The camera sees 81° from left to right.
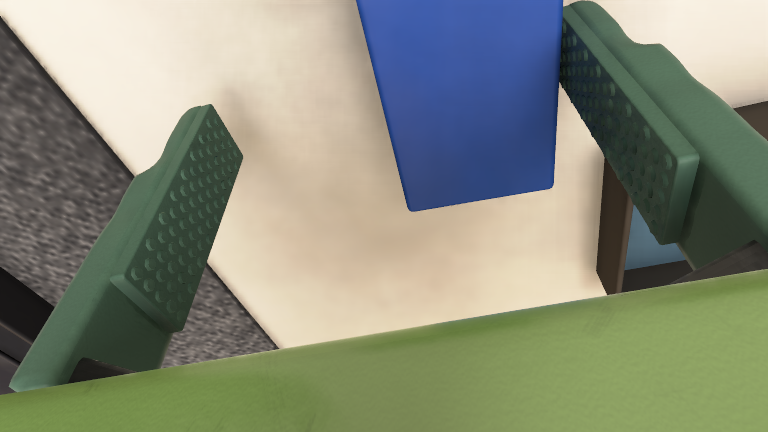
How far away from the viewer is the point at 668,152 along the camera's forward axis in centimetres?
7.7

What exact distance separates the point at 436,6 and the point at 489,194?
65mm

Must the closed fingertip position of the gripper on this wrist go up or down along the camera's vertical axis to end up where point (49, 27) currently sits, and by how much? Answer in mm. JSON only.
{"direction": "up", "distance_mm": 24}

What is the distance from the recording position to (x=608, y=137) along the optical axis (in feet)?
0.339

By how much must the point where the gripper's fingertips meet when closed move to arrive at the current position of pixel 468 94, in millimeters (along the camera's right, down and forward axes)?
(24, 5, -14)

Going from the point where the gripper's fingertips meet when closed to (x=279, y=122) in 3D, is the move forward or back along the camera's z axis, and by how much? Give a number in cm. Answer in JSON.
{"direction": "forward", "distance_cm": 3.8}

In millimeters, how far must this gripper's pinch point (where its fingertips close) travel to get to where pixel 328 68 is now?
33

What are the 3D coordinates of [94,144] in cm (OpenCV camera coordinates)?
(-11.5, -2.9, 18.1)

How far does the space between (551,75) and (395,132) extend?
1.81 inches

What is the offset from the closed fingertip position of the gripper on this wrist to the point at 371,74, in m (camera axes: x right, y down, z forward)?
(-0.004, -0.013, 0.024)

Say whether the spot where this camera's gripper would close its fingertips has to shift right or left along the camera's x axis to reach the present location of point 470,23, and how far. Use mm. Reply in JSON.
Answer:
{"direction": "right", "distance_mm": 22}

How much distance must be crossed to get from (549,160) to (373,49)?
6.6cm

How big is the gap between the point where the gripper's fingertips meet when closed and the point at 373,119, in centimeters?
3.8

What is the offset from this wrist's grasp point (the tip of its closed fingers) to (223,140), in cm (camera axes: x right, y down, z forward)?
(-5.1, 1.4, 0.5)

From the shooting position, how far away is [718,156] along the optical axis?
0.234ft

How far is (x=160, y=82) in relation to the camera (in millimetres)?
166

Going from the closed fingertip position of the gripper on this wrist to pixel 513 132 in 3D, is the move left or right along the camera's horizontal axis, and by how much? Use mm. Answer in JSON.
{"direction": "right", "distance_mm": 40}

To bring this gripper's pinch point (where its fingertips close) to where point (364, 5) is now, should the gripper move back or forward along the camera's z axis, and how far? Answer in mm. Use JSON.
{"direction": "back", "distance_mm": 30}

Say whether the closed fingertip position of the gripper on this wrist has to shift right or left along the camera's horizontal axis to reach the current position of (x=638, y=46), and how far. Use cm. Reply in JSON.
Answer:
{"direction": "right", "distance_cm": 5.6}

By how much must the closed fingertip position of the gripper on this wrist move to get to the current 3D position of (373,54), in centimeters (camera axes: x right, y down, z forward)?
(-0.2, -0.4, -2.2)
